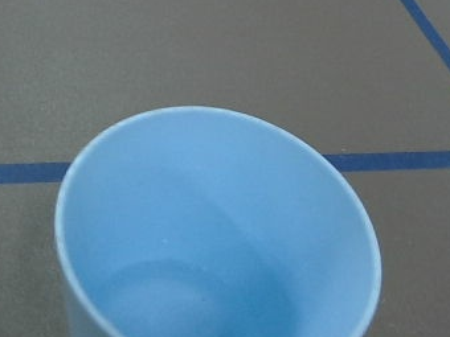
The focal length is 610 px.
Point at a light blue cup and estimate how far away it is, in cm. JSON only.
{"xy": [220, 257], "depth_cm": 20.1}
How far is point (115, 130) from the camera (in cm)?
15.9
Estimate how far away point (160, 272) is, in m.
0.209
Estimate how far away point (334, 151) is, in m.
0.283
